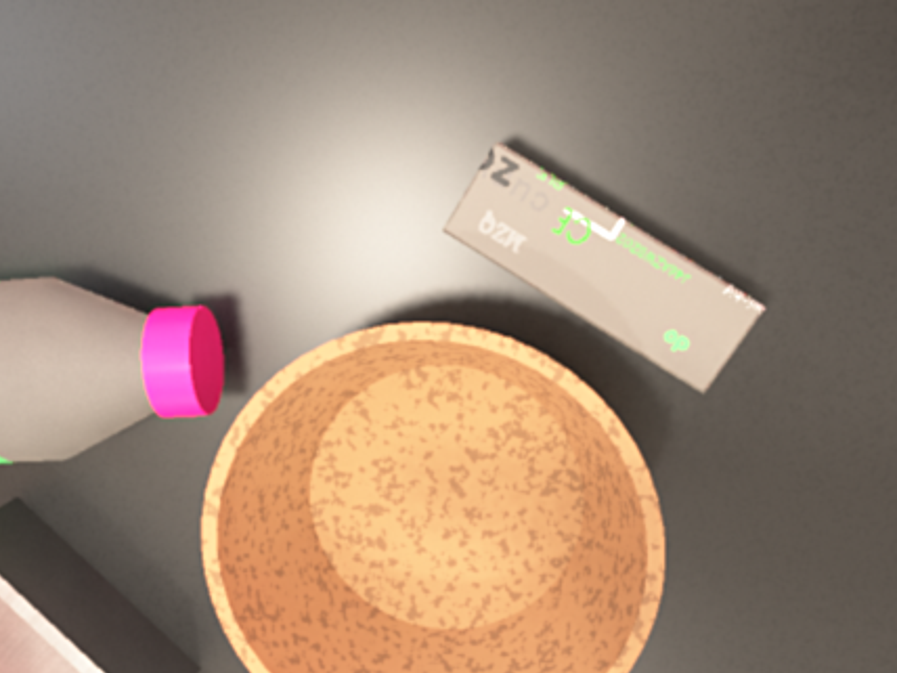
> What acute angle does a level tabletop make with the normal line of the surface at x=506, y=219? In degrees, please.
approx. 90 degrees
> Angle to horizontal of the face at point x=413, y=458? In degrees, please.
approx. 0 degrees
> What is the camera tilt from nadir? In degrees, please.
approx. 10 degrees
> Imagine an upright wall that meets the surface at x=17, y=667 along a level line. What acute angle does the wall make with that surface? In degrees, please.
approx. 90 degrees
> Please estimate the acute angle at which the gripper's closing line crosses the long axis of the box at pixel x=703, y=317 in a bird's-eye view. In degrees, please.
approx. 29 degrees
